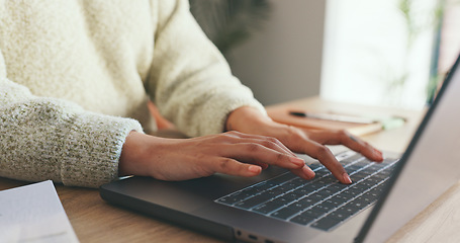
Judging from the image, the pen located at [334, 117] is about 13.5 centimeters long.
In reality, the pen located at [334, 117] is 0.9 centimeters wide.
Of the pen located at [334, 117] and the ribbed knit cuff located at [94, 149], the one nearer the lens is the ribbed knit cuff.
